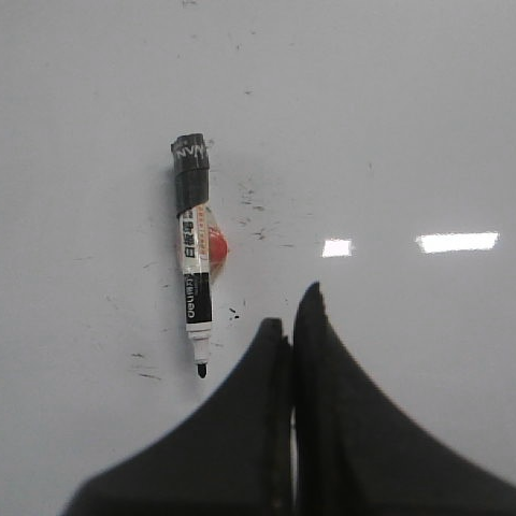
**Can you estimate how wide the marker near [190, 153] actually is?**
Something like 17 mm.

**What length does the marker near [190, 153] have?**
Approximately 138 mm.

